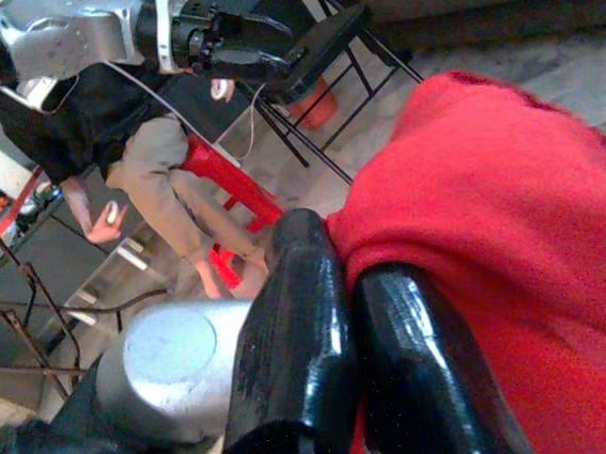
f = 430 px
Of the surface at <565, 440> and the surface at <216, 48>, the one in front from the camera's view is the surface at <565, 440>.
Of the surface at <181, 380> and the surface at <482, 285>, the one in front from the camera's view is the surface at <482, 285>.
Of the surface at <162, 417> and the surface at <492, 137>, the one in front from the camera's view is the surface at <492, 137>.
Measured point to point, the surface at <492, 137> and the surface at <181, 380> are nine inches apart.
